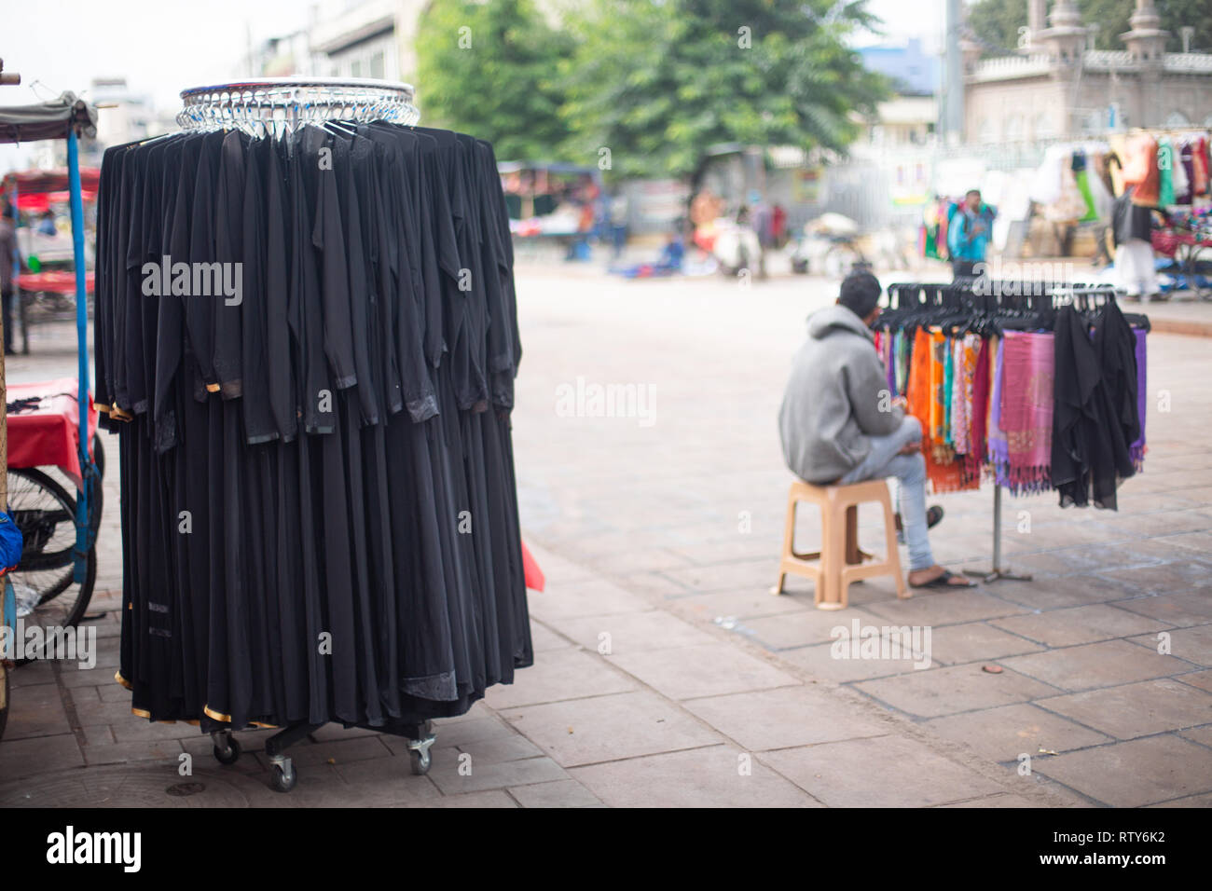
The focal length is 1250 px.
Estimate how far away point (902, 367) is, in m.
6.156
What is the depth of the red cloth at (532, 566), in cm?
465.6
